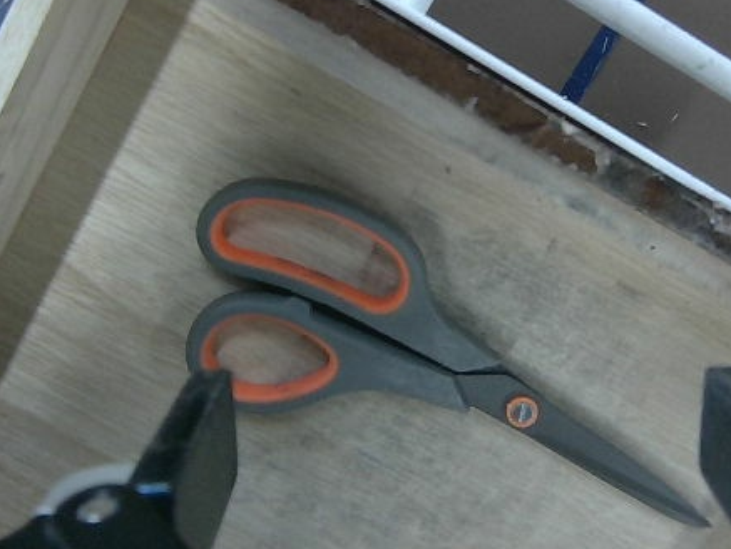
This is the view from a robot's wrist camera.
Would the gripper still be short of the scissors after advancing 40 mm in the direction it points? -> Yep
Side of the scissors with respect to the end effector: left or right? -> Left
